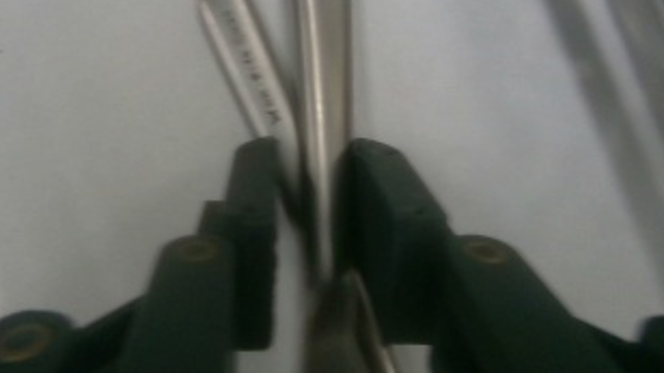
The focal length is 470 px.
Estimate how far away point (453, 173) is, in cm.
10.9
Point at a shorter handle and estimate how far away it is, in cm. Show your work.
Position in the image: (246, 80)
Edge pixels: (231, 90), (279, 70)
Span in pixels = sqrt((279 - 231)**2 + (90 - 70)**2) = 52 px
True span ~ 1.3 cm
Distance = focal length * true span / span in pixels = 470 * 1.3 / 52 = 11.8 cm
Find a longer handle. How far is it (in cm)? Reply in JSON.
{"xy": [324, 37], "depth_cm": 9.4}
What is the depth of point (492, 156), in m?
0.109
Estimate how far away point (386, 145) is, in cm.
9.7
